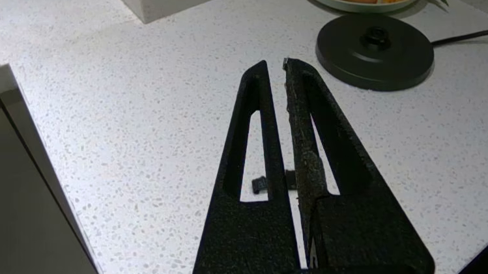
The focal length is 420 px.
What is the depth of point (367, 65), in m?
0.494
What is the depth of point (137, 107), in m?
0.464
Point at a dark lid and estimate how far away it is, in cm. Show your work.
Pixel: (373, 49)
Endpoints: (317, 47), (432, 56)
Size in the image = sqrt((432 - 317)^2 + (56 - 47)^2) = 115 px
Physical size: about 13.8 cm
Distance from the camera = focal length * physical size / size in the image = 420 * 13.8 / 115 = 50.4 cm
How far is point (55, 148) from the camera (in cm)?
42.1
